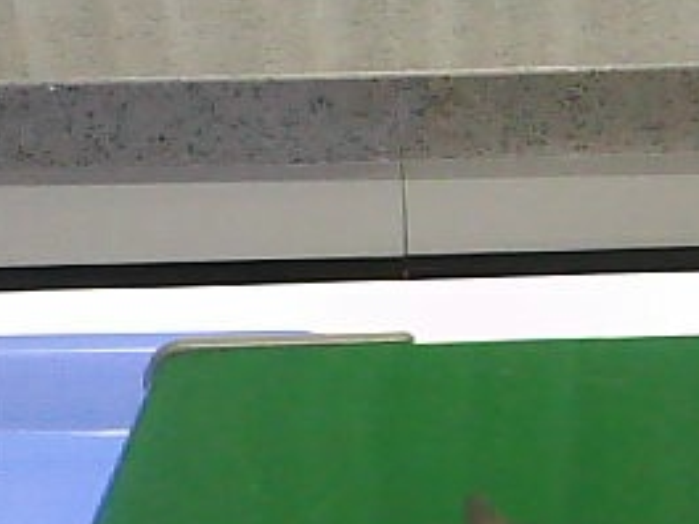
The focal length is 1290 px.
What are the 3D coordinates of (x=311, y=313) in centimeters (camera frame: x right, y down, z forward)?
(-1.6, 2.2, 56.1)

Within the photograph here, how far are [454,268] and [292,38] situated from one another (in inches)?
5.04

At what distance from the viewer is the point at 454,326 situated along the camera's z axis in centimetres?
53.6

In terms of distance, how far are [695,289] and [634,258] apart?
0.159 feet

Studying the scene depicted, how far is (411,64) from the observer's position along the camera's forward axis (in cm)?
55.6

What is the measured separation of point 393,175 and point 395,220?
0.079 ft

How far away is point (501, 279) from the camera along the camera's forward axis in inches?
22.38

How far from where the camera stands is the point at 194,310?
0.572 metres

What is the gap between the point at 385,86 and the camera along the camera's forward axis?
0.549 metres

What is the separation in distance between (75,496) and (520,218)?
238 mm

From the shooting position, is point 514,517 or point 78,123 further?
point 78,123

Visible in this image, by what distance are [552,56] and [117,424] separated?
23.8 centimetres

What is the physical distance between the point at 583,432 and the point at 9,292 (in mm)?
353

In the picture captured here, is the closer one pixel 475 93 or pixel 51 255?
pixel 475 93

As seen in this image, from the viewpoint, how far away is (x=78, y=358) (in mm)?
480

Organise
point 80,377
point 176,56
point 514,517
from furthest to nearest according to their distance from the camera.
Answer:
point 176,56 > point 80,377 > point 514,517

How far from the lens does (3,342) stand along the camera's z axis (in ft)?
1.601

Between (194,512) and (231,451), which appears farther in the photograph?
(231,451)

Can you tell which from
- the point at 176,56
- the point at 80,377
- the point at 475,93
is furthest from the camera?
the point at 176,56

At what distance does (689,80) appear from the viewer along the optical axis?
535 millimetres

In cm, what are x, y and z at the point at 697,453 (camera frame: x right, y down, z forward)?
(9.0, 4.9, 32.7)

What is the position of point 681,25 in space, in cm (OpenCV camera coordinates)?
(14.9, -10.7, 58.0)

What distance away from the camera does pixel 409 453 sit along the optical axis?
0.339 metres
